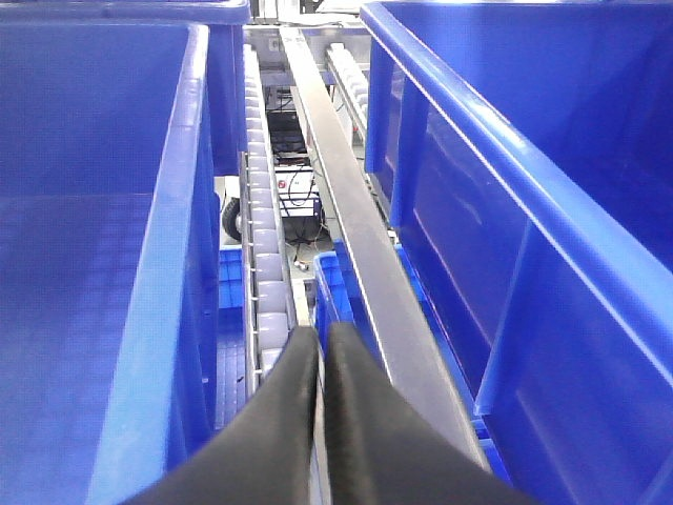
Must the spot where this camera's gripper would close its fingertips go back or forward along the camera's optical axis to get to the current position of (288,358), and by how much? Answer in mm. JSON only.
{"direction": "back", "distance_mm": 22}

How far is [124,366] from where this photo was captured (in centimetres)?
14.9

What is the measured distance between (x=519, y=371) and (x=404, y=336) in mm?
61

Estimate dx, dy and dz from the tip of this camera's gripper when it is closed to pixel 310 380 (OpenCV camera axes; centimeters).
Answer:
(-0.3, -0.4, -2.9)

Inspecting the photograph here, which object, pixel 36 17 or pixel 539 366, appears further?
pixel 36 17

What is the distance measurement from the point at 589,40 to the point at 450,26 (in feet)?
0.470

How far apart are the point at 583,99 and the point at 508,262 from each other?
35.7 centimetres

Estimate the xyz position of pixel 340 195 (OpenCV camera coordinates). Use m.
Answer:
(0.013, -0.028, 0.421)

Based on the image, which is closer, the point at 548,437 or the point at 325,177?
the point at 548,437

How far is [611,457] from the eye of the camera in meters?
0.197

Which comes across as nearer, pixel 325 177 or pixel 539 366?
pixel 539 366

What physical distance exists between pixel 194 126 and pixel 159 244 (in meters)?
0.104

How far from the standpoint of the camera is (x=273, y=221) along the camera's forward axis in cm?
49.7

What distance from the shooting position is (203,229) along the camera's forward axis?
0.951 feet

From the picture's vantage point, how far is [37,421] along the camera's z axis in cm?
30.0

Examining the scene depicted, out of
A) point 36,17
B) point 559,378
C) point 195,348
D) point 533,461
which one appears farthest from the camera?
point 36,17

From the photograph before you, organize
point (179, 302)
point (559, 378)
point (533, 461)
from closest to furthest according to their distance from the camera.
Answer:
point (179, 302), point (559, 378), point (533, 461)

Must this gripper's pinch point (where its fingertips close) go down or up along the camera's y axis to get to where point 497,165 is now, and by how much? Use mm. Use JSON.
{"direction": "up", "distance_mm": 58}

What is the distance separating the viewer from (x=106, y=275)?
1.336 ft

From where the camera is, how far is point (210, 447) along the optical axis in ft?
0.233

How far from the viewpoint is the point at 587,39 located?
0.505 m

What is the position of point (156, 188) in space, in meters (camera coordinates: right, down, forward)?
(-0.072, -0.017, 0.224)

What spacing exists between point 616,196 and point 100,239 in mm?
485

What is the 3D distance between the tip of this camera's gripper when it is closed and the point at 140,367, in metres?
0.061

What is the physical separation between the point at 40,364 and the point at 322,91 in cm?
46.0

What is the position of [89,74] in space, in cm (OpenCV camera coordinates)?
(-19.2, -12.7, 42.8)

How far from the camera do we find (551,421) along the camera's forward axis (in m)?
0.239
